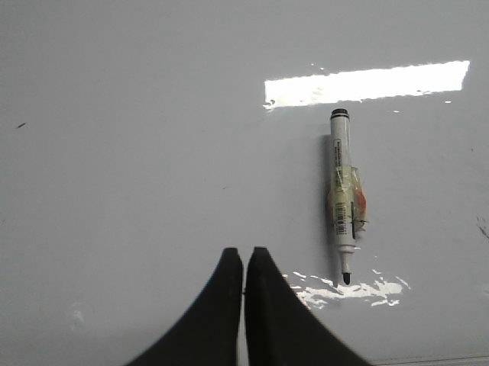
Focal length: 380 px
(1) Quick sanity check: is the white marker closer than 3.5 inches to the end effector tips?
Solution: No
